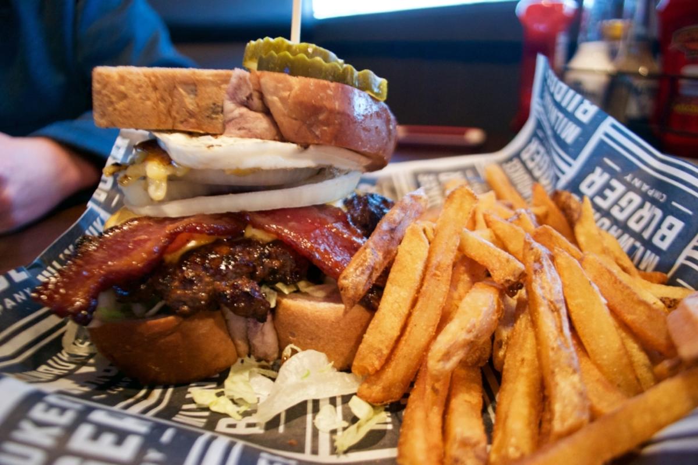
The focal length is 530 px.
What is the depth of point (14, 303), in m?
0.21
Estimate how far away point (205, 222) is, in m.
0.19
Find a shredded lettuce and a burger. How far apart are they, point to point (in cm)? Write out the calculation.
Shredded lettuce: at (282, 390), depth: about 18.4 cm
Burger: at (231, 213), depth: about 20.0 cm
Offset in the image plane: about 6.5 cm
Depth offset = 20.0 - 18.4 = 1.6 cm
Straight-line distance = sqrt(offset in the image plane^2 + depth offset^2) = sqrt(6.5^2 + 1.6^2) = 6.7 cm
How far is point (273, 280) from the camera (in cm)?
19.4
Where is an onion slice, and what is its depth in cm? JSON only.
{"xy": [258, 199], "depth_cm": 19.7}
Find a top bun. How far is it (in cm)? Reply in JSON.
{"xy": [276, 89], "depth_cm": 18.1}
